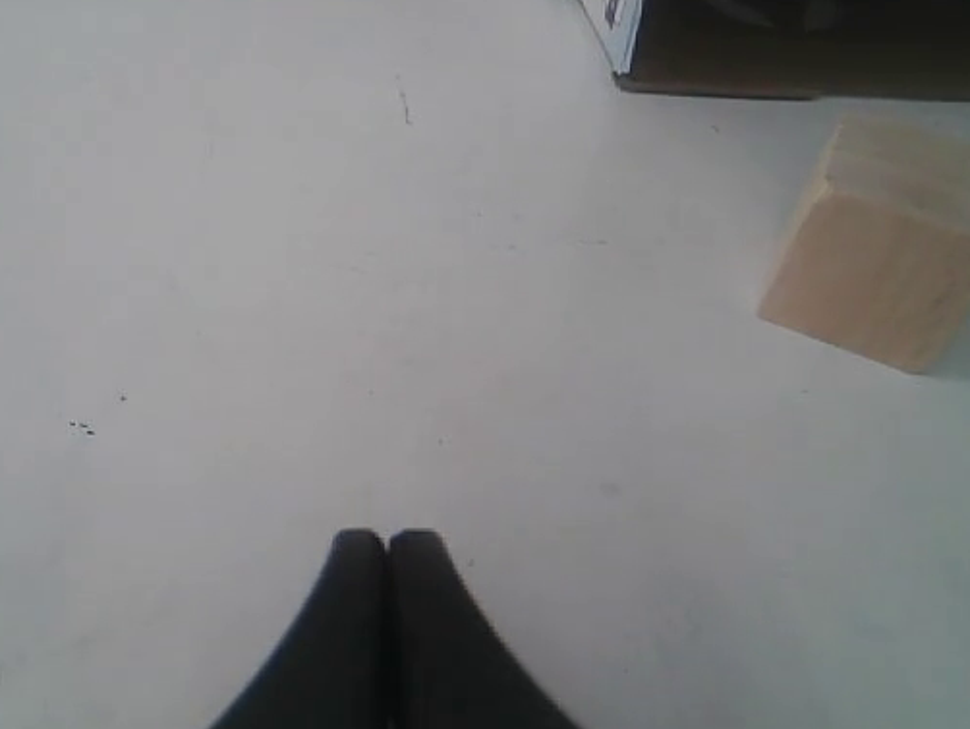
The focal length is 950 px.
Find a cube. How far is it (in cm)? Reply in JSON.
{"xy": [887, 244], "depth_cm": 31.9}
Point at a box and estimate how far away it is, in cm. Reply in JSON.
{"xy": [800, 4], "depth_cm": 52.3}
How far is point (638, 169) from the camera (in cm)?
42.5
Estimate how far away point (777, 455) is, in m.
0.312
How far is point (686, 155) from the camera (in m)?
0.435
